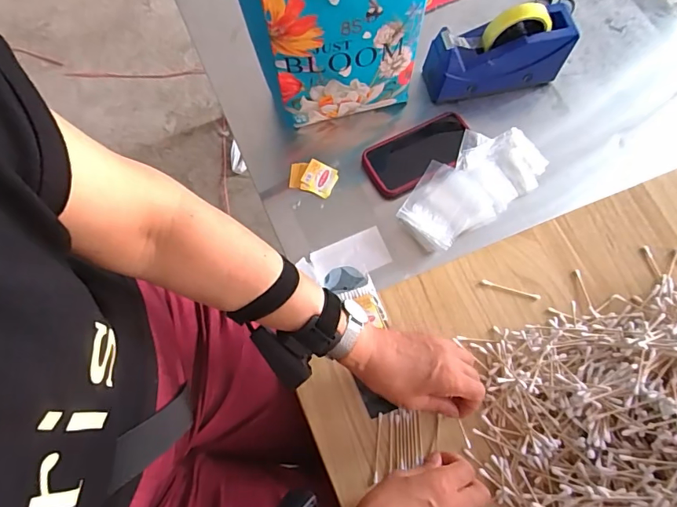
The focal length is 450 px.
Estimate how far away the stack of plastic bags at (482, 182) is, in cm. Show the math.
Endpoints: (411, 233), (528, 139)
Physical span ≈ 22.1 cm
Apparent span = sqrt((528 - 411)^2 + (233 - 139)^2) = 150 px
Distance from the camera = focal length * physical span / apparent span = 450 * 22.1 / 150 = 66.3 cm
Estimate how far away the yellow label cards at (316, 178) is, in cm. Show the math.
Endpoints: (290, 166), (337, 181)
Physical span ≈ 7.2 cm
Apparent span = sqrt((337 - 290)^2 + (181 - 166)^2) = 49 px
Distance from the camera = focal length * physical span / apparent span = 450 * 7.2 / 49 = 66.1 cm
